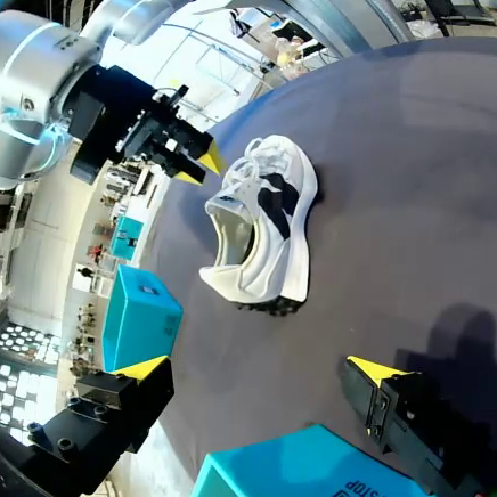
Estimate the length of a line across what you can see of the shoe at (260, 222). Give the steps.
Physical size ≈ 12.3 cm
Endpoints: (211, 218), (304, 227)
Apparent size = sqrt((304 - 211)^2 + (227 - 218)^2) = 93 px
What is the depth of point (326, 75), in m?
0.384
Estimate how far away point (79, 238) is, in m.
5.904
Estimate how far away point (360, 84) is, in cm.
30.5
